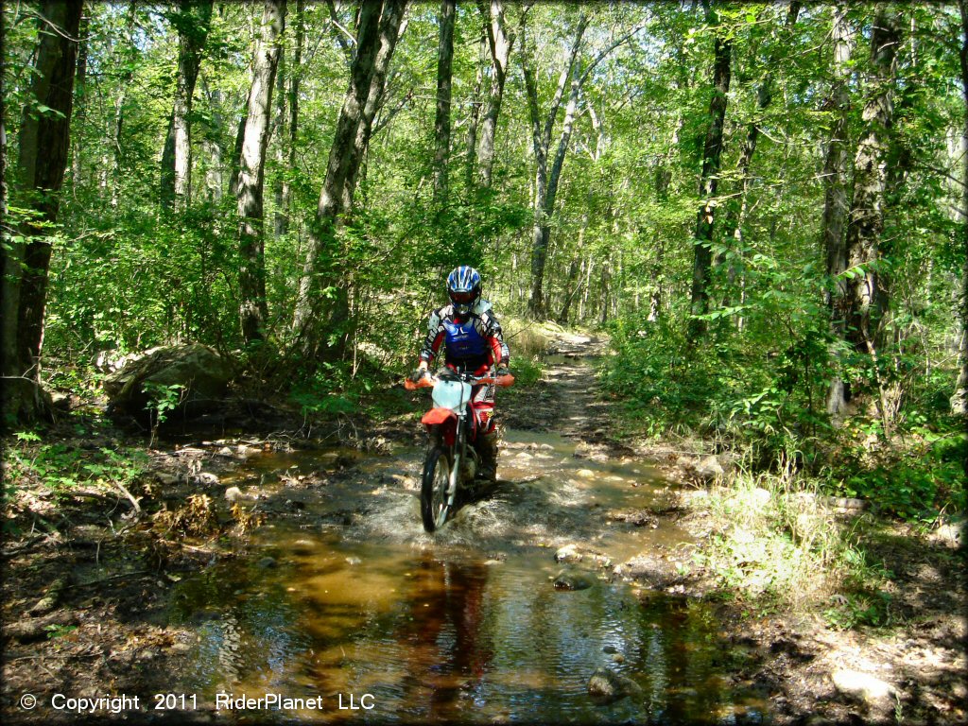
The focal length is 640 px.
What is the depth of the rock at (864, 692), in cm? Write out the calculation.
Edges: (832, 673), (897, 702)
True size ≈ 38.6 cm
Size in the image = √((897 − 832)² + (702 − 673)²) = 71 px
Depth = focal length × true size ÷ size in the image = 640 × 38.6 ÷ 71 = 347.9 cm
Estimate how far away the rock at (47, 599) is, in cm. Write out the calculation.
Edges: (66, 576), (34, 616)
True size ≈ 31.2 cm
Size in the image = √((66 − 34)² + (616 − 576)²) = 51 px
Depth = focal length × true size ÷ size in the image = 640 × 31.2 ÷ 51 = 391.5 cm
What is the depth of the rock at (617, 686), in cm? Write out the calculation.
Edges: (589, 677), (641, 695)
True size ≈ 31.2 cm
Size in the image = √((641 − 589)² + (695 − 677)²) = 55 px
Depth = focal length × true size ÷ size in the image = 640 × 31.2 ÷ 55 = 363.1 cm
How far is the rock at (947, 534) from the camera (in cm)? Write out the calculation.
Edges: (929, 537), (962, 537)
True size ≈ 29.4 cm
Size in the image = 962 − 929 = 33 px
Depth = focal length × true size ÷ size in the image = 640 × 29.4 ÷ 33 = 570.2 cm
